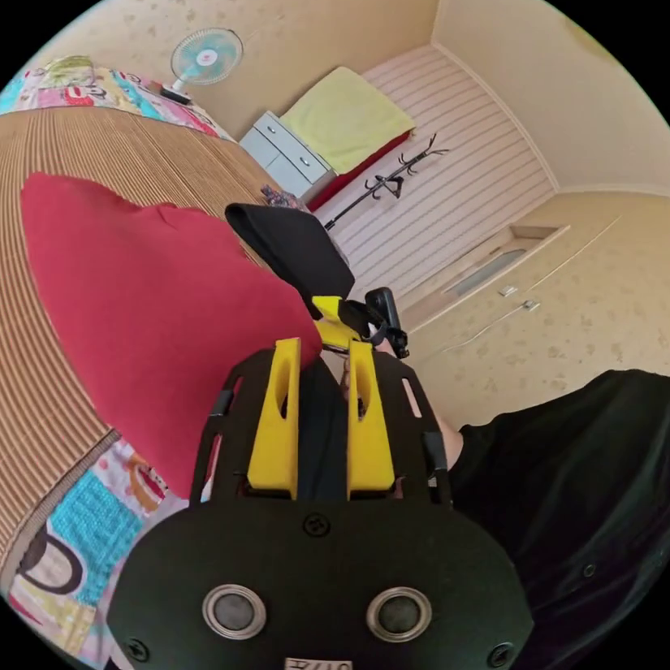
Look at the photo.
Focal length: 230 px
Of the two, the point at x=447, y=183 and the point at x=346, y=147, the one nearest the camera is the point at x=346, y=147.
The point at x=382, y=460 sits 7 centimetres from the camera.
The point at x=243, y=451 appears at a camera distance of 7 centimetres.
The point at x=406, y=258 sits 294 centimetres from the camera.
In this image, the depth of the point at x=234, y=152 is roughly 89 centimetres.
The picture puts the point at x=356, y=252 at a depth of 296 centimetres.
